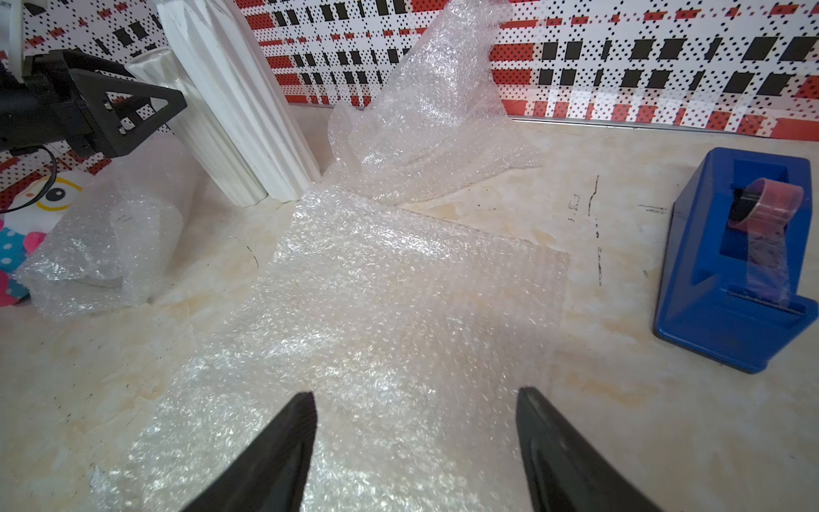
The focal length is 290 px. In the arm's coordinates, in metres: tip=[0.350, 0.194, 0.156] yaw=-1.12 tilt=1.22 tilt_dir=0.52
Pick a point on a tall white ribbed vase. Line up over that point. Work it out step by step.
Tall white ribbed vase: at (214, 45)
Going straight down, the gripper lands at: (449, 478)
Offset right in the image ≈ -0.189 m
Offset up in the image ≈ 0.295 m
Image right, in the arm's axes = (cos(yaw), sin(yaw)) = (cos(-1.12), sin(-1.12)) = (0.436, -0.900)
Image up, in the arm's axes = (-sin(yaw), cos(yaw)) = (0.900, 0.436)
Move = offset right × image right + offset up × image up = -0.189 × (0.436, -0.900) + 0.295 × (0.900, 0.436) = (0.183, 0.299) m
Target = tip + move = (0.350, 0.194) + (0.183, 0.299) = (0.533, 0.493) m
Length of the move = √(0.183² + 0.299²) = 0.351 m
Lined up before the move (within 0.02 m)? 0.351 ≥ 0.02, so no
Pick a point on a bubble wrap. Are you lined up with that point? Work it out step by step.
Bubble wrap: at (433, 135)
Going straight down, the gripper lands at: (449, 478)
Offset right in the image ≈ 0.009 m, ignoring height (the point only appears left of the landing spot because of the viewpoint)
Offset up in the image ≈ 0.380 m
Image right, in the arm's axes = (cos(yaw), sin(yaw)) = (cos(-1.12), sin(-1.12)) = (0.436, -0.900)
Image up, in the arm's axes = (-sin(yaw), cos(yaw)) = (0.900, 0.436)
Move = offset right × image right + offset up × image up = 0.009 × (0.436, -0.900) + 0.380 × (0.900, 0.436) = (0.346, 0.158) m
Target = tip + move = (0.350, 0.194) + (0.346, 0.158) = (0.696, 0.352) m
Length of the move = √(0.346² + 0.158²) = 0.380 m
Lined up (within 0.02 m)? 0.380 ≥ 0.02, so no
